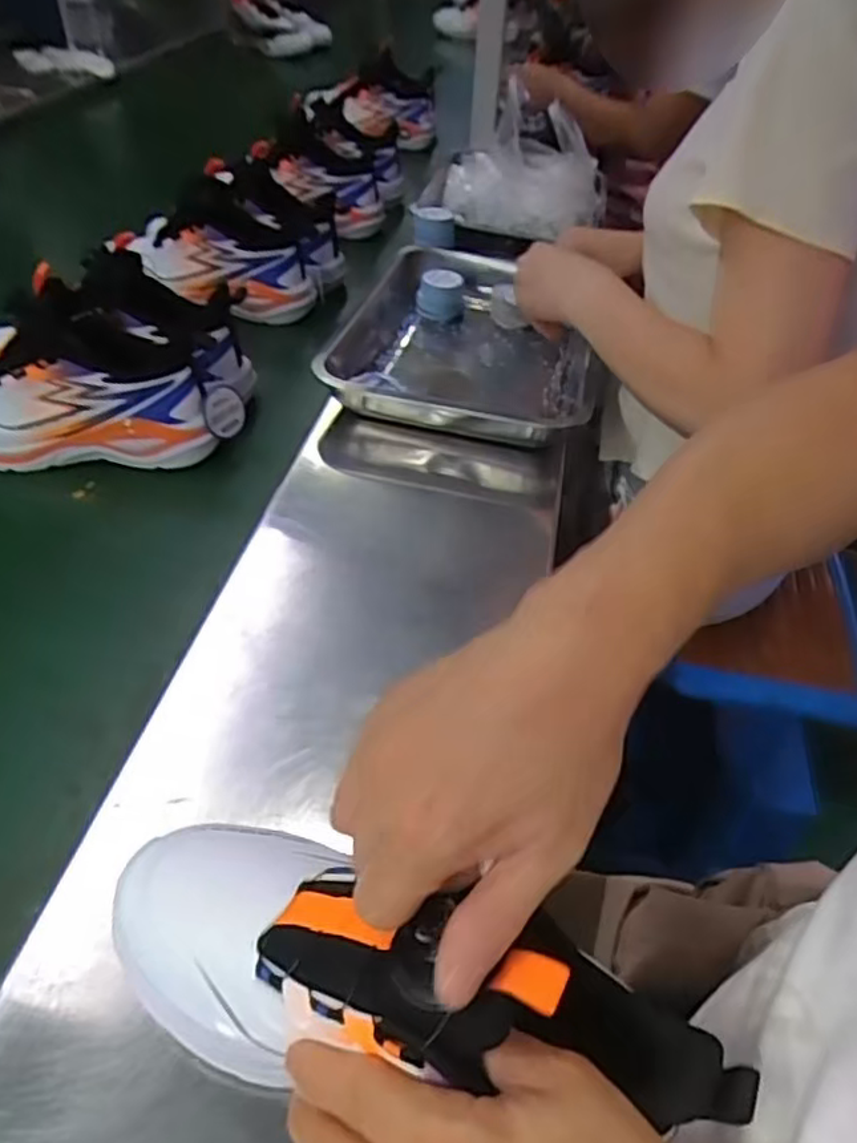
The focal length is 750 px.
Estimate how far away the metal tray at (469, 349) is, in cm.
78.6
